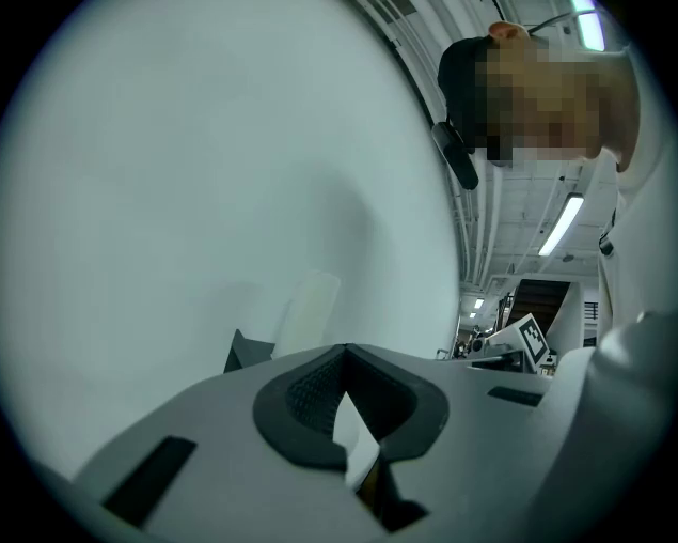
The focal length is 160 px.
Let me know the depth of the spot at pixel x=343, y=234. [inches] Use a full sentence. From where the picture was taken, the spot at pixel x=343, y=234 is about 11.2 in away.
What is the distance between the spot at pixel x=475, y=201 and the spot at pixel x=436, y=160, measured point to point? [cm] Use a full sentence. In the real scene, the spot at pixel x=475, y=201 and the spot at pixel x=436, y=160 are separated by 75.9 cm, point to point.
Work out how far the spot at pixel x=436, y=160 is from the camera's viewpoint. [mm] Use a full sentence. The spot at pixel x=436, y=160 is at a depth of 971 mm.
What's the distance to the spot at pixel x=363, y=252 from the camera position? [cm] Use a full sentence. The spot at pixel x=363, y=252 lies at roughly 33.3 cm from the camera.
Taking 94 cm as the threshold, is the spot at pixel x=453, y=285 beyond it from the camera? yes
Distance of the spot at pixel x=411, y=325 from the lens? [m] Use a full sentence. The spot at pixel x=411, y=325 is at a depth of 0.621 m.
